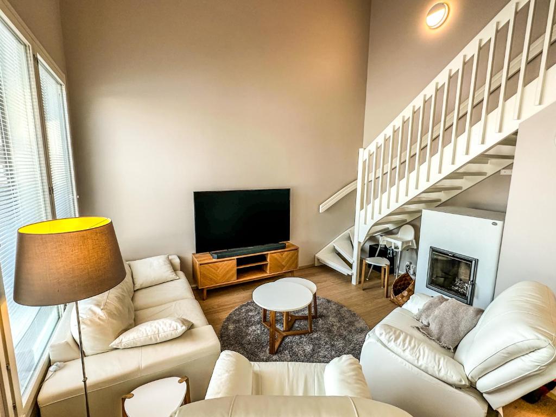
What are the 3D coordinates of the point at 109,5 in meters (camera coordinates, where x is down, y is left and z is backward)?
(-2.01, 1.66, -2.75)

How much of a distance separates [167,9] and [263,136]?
170 centimetres

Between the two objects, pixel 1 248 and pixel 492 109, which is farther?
pixel 492 109

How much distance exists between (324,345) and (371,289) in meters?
1.41

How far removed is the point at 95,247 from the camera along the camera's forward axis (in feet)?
3.59

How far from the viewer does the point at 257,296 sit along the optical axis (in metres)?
2.51

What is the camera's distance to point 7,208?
1.27m

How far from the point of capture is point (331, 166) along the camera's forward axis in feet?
14.0

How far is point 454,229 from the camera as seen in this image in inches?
114

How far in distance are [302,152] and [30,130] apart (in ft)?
9.89

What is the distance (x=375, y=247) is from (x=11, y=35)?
166 inches

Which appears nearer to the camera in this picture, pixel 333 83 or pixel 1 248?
pixel 1 248

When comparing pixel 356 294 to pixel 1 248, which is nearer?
pixel 1 248

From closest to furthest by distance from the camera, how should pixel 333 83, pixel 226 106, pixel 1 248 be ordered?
pixel 1 248
pixel 226 106
pixel 333 83

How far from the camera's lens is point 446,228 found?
9.75 ft

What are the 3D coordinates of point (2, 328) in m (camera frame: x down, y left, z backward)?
(0.46, 1.05, -1.06)

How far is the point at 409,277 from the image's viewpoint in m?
3.36

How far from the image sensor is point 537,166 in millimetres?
2137

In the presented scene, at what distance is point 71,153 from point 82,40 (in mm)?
1099

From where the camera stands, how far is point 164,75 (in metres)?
3.05

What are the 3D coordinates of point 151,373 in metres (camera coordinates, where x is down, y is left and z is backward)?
(0.97, 0.74, -1.62)

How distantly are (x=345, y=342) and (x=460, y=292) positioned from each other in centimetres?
143

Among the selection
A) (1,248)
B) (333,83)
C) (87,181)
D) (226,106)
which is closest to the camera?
(1,248)
